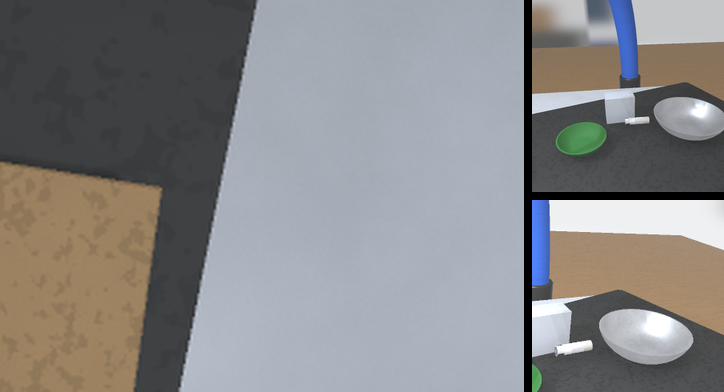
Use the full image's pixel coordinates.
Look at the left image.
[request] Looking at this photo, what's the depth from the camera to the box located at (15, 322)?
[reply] 28.8 centimetres.
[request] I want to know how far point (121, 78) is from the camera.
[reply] 32.3 centimetres.
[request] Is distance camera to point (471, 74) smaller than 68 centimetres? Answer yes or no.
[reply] Yes.
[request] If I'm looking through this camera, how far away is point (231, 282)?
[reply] 33.4 centimetres.
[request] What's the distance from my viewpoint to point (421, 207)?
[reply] 35.5 centimetres.
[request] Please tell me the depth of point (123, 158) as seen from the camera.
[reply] 32.3 centimetres.
